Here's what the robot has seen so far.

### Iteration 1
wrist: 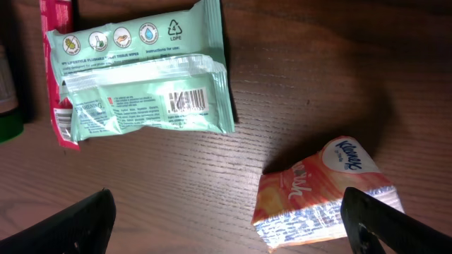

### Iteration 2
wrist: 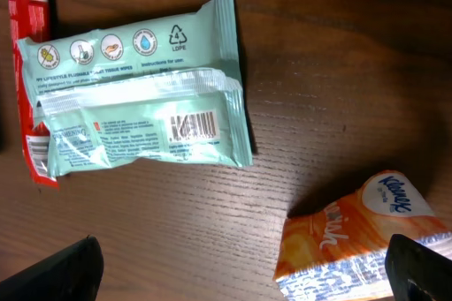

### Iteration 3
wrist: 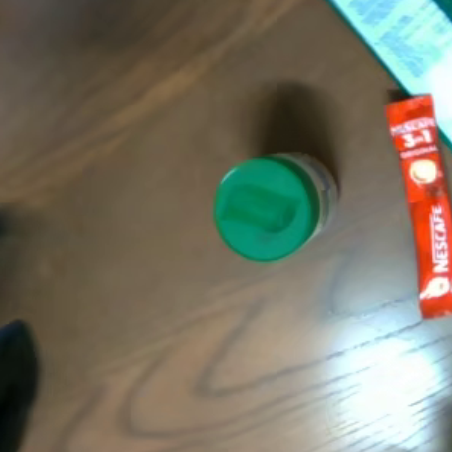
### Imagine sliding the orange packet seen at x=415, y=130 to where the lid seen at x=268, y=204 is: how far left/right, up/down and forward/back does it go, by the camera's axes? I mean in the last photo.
100 mm left, 50 mm down, 31 mm back.

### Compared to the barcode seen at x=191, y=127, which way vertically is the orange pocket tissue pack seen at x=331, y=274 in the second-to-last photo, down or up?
Down.

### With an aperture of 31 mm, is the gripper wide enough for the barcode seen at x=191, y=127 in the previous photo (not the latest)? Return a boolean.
True

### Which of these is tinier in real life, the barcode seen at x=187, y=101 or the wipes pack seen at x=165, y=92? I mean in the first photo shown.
The barcode.

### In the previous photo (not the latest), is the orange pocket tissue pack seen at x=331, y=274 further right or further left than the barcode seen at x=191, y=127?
Right.

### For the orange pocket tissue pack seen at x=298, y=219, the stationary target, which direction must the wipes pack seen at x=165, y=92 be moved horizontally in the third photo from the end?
Right.

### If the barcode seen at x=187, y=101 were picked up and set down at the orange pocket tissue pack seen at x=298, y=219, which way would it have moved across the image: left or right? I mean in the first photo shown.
Right.

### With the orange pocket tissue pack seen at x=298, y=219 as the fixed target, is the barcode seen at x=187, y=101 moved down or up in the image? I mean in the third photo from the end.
Down.

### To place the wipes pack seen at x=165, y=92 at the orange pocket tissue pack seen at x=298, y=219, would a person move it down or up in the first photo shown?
Down.

